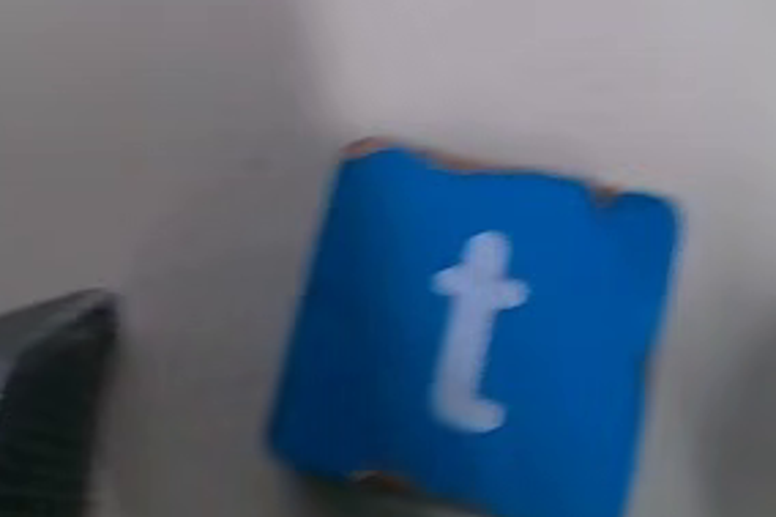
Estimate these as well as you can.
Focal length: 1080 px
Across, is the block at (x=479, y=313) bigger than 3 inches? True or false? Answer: false
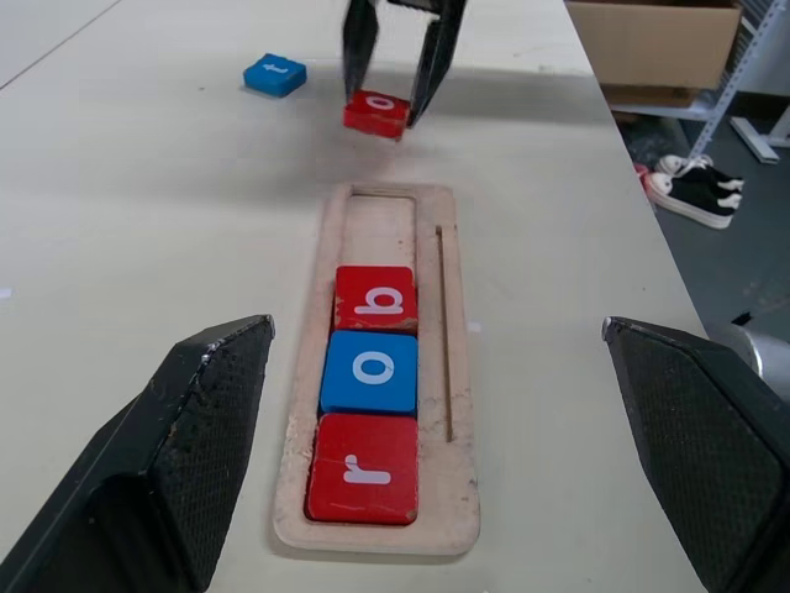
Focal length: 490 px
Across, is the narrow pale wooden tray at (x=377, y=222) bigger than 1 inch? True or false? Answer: true
